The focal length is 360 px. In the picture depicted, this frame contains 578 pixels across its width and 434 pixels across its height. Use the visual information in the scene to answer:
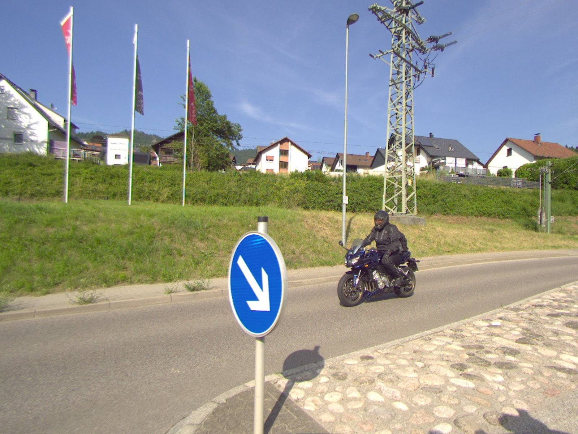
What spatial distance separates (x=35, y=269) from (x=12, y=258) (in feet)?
2.00

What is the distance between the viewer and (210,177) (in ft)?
120

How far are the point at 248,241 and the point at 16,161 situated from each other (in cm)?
3282

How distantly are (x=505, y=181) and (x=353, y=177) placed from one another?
27474mm

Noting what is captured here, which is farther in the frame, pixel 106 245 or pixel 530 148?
pixel 530 148

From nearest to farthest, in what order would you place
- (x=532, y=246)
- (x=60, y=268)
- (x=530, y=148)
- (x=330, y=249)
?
(x=60, y=268) → (x=330, y=249) → (x=532, y=246) → (x=530, y=148)

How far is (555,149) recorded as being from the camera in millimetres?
59886

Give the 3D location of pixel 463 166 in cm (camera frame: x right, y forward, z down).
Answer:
(2748, 5419, -769)

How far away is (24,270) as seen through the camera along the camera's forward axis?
281 inches

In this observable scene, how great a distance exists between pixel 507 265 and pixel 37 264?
1333cm

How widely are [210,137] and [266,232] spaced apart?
30.7 meters

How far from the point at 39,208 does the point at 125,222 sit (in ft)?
6.07

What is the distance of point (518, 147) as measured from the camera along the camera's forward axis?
2240 inches

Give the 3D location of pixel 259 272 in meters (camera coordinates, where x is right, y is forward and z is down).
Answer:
(-0.65, 8.09, 1.20)

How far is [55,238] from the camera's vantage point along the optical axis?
27.0ft

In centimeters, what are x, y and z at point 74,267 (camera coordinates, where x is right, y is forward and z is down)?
(-441, 768, 100)

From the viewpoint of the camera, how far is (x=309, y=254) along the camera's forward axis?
11.1 metres

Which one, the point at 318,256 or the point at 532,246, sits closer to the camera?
the point at 318,256

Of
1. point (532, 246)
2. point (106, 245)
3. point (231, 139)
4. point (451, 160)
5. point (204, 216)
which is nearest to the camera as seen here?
point (106, 245)

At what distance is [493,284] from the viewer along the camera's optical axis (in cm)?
782

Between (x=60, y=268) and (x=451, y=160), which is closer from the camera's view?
(x=60, y=268)

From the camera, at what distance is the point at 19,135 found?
42161 mm

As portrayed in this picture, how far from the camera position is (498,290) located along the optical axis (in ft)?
22.8
